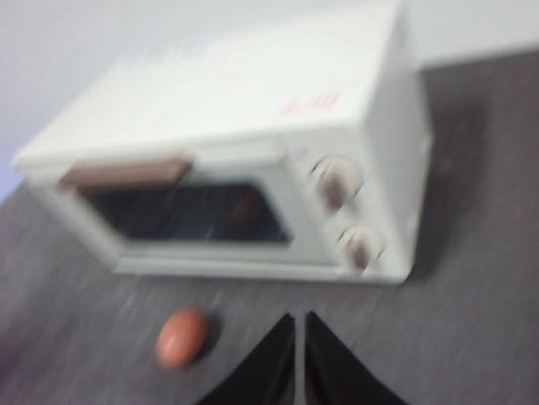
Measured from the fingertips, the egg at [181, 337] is 0.326 meters away.
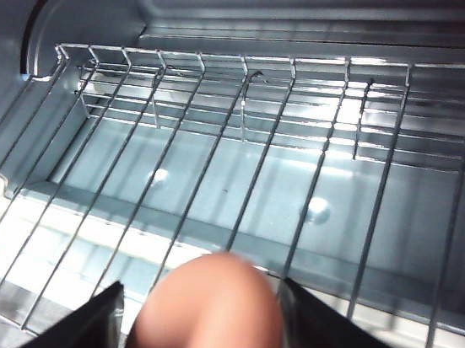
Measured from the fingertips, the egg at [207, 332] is 0.028 meters away.
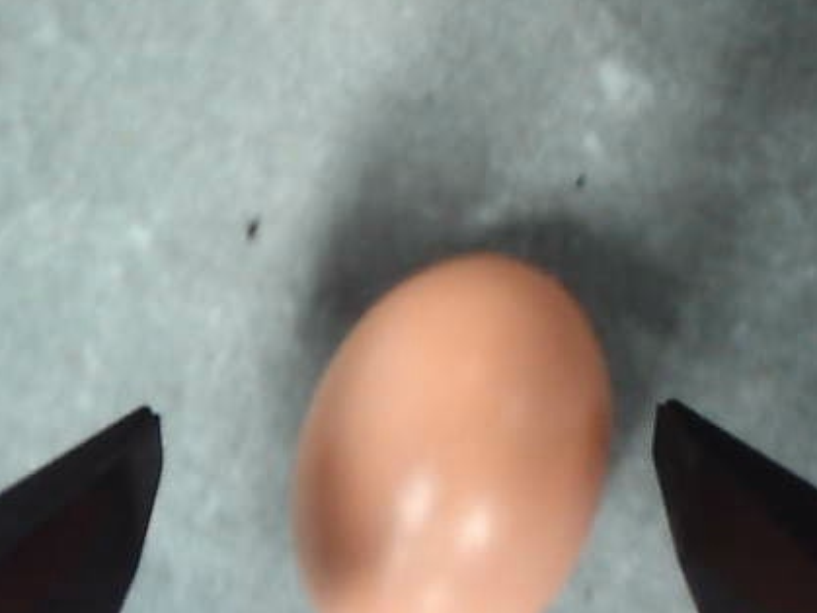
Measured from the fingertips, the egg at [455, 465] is 0.014 meters away.
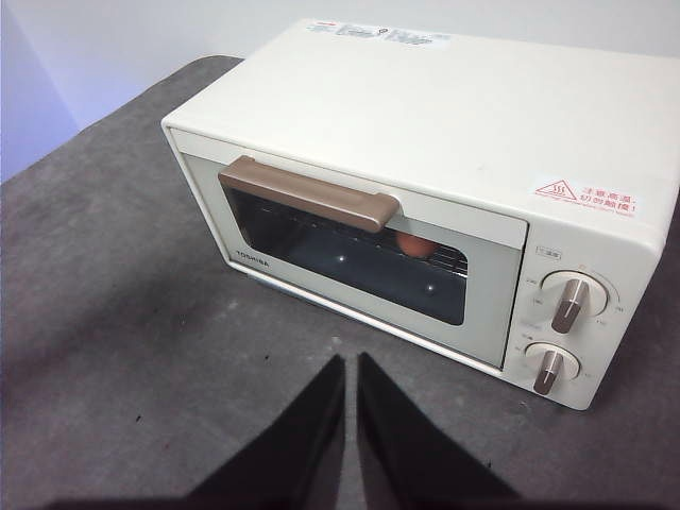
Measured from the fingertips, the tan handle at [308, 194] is 0.215 meters away.
